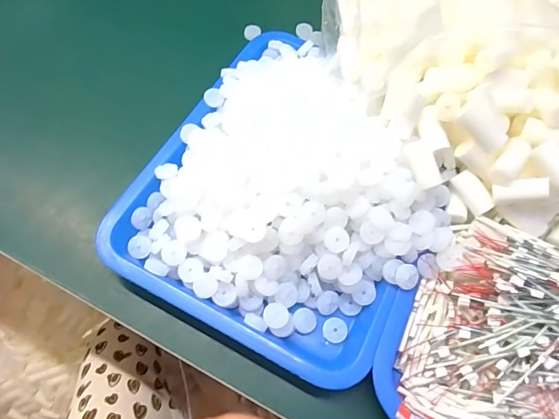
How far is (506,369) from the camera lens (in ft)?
1.032

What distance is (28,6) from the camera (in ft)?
1.933

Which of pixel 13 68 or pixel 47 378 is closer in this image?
pixel 13 68

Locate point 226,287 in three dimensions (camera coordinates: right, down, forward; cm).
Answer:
(-4.5, 6.7, 34.9)

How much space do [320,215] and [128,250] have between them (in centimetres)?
17.9

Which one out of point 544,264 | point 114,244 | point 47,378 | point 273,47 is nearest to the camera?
point 544,264

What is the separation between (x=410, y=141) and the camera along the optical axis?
0.353 metres

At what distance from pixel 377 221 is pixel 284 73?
0.192m

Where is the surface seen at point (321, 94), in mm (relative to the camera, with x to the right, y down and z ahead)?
(43, -116, 408)

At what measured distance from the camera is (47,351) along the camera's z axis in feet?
2.817

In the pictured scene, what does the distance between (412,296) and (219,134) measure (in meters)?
0.233

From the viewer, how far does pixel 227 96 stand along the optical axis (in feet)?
1.397

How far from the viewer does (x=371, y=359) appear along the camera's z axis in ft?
1.063

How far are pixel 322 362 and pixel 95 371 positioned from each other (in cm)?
36.8

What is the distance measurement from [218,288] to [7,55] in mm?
505

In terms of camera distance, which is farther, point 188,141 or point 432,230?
point 188,141

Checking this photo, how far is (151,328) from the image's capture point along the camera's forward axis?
1.172 ft

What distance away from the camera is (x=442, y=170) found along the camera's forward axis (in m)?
0.369

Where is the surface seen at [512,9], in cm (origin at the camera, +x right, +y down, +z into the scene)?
(20.6, -17.7, 35.8)

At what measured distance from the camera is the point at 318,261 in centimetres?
34.8

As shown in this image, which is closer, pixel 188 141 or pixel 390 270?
pixel 390 270

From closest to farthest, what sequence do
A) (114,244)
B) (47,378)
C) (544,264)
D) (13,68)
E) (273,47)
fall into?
(544,264), (114,244), (273,47), (13,68), (47,378)

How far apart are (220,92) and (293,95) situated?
0.077m
